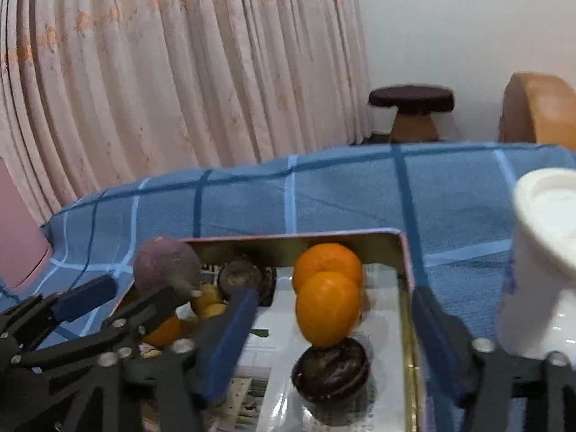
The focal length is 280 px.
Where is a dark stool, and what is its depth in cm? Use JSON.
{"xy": [416, 102], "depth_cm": 164.4}
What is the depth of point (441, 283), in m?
0.194
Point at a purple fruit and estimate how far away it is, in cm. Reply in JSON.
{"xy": [163, 262], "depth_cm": 15.7}
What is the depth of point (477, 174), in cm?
22.6
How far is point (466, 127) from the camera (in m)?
2.067
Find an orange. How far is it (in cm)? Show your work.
Position in the image: (328, 309)
Edge pixels: (299, 291), (353, 325)
Size in the image = √((353 − 299)² + (325 − 291)²) = 64 px
True size ≈ 3.3 cm
Depth = focal length × true size / size in the image = 280 × 3.3 / 64 = 14.4 cm
